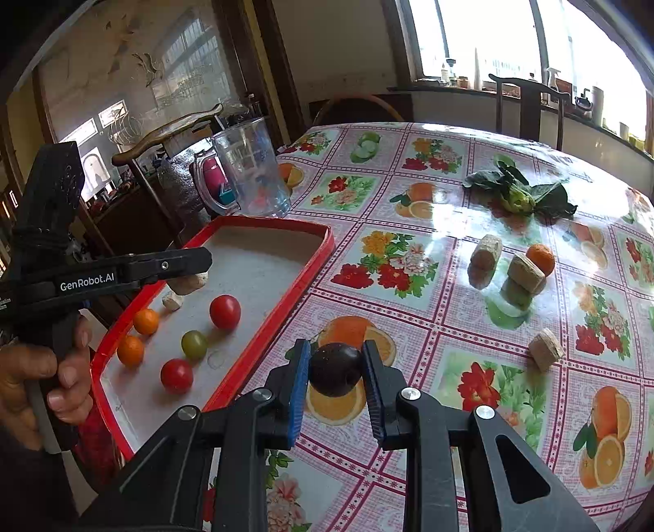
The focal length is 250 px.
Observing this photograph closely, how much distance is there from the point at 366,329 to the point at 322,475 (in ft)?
0.390

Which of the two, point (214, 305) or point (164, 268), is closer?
point (164, 268)

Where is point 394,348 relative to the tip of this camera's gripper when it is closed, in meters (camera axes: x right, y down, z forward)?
(0.046, 0.015, 0.055)

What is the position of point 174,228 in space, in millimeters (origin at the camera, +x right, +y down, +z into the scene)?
(-486, -162, 646)

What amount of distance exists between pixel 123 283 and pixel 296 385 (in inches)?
4.05

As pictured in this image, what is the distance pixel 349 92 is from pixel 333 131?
4.524 feet

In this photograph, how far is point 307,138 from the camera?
459 millimetres

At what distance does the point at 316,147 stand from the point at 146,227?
1.002 metres

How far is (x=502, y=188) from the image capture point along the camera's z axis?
0.268 meters

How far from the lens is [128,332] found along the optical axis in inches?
9.53

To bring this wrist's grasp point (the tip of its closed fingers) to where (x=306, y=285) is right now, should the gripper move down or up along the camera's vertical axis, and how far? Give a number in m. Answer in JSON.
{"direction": "up", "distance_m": 0.033}

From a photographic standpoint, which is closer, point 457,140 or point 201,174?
point 201,174

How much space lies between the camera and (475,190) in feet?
0.991

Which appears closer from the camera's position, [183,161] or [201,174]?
[201,174]

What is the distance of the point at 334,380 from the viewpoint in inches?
4.26

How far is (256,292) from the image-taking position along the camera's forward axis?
0.837 feet

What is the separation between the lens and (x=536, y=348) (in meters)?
0.138

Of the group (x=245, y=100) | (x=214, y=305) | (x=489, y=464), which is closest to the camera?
(x=489, y=464)

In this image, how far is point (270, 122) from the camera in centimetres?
137.3

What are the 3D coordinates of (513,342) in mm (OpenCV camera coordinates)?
(146, 49, 161)

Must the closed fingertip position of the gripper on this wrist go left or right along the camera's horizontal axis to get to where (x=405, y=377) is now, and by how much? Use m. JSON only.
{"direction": "right", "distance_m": 0.051}

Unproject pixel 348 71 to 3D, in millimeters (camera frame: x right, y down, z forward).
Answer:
(103, -1424, 1266)

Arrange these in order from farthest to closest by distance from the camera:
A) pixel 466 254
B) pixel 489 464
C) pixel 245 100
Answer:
pixel 245 100, pixel 466 254, pixel 489 464

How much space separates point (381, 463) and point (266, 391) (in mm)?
106

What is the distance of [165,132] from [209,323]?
709 mm

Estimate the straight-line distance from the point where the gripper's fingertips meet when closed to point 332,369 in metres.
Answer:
0.021

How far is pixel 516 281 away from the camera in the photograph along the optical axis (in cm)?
19.1
